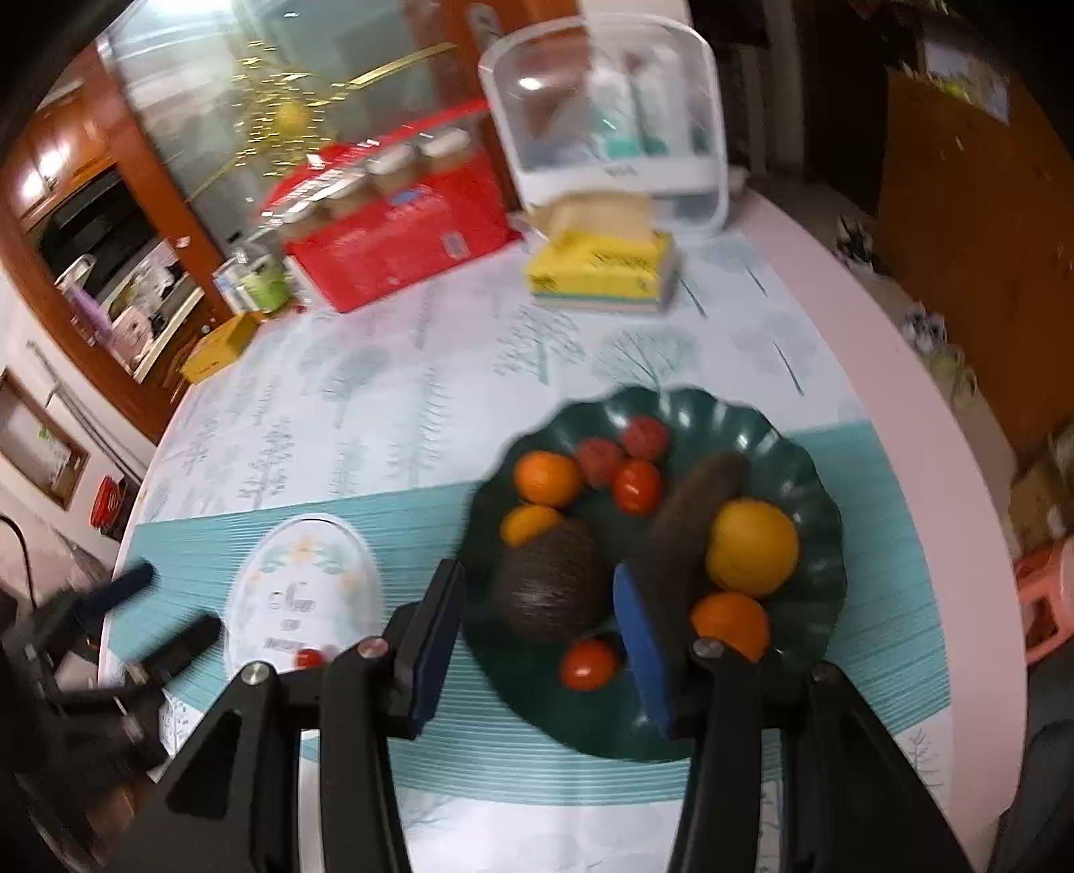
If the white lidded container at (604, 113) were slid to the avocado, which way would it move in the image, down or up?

down

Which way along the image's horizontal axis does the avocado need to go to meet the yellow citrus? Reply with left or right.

right

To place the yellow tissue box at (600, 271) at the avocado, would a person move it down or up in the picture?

down

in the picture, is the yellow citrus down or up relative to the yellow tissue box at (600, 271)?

down

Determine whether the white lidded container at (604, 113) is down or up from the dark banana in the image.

up

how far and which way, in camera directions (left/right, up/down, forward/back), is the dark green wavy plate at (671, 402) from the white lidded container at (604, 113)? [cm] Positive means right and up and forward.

1.4, -38.2, -8.2

